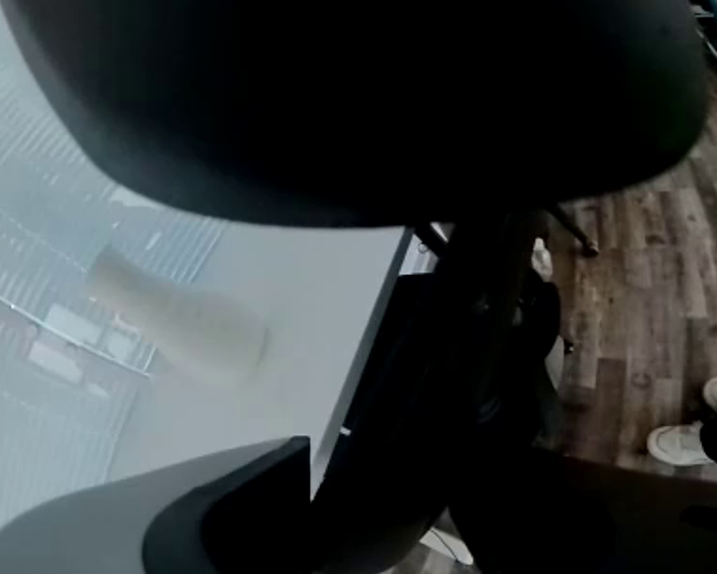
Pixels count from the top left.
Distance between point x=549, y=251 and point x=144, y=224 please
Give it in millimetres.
1409 mm

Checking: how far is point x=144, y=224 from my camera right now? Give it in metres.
0.599 m

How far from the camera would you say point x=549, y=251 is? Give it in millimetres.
1074 mm

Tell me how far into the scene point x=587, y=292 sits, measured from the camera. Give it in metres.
0.890 m

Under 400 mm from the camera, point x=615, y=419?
no

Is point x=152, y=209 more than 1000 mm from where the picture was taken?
no

